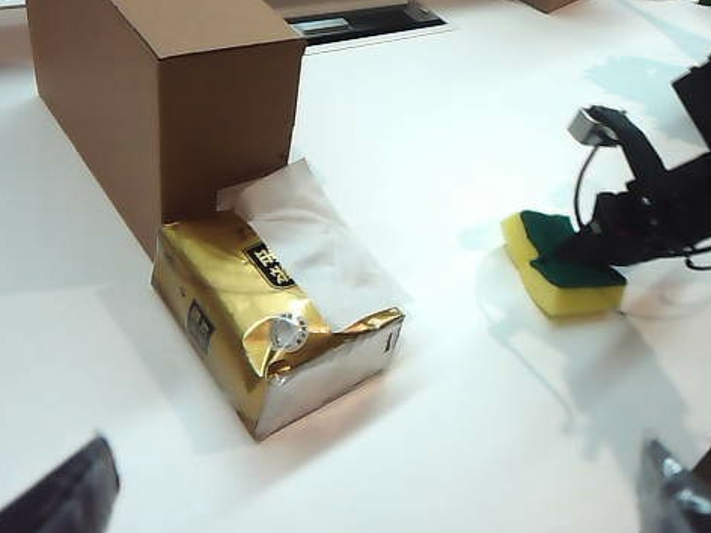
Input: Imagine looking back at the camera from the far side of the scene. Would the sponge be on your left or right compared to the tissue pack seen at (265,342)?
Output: left
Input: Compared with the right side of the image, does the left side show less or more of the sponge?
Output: less
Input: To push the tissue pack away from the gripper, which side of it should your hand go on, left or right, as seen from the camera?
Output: right
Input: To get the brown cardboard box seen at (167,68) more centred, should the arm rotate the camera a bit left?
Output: yes
